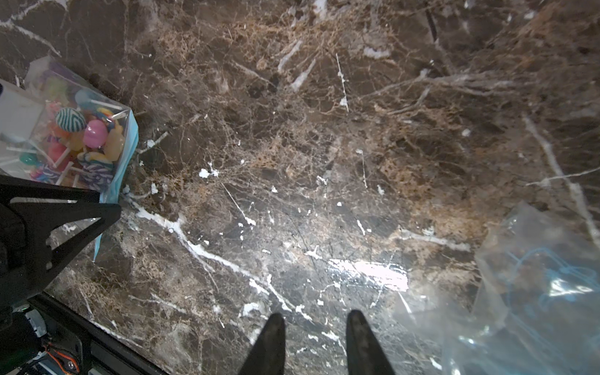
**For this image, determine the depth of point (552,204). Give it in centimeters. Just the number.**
12.3

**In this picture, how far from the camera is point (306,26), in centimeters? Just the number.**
16.0

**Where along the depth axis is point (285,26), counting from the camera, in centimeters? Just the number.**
16.6

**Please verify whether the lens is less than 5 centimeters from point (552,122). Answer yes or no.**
no

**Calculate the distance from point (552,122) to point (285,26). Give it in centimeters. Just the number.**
16.3

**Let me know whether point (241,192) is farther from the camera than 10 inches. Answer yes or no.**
no

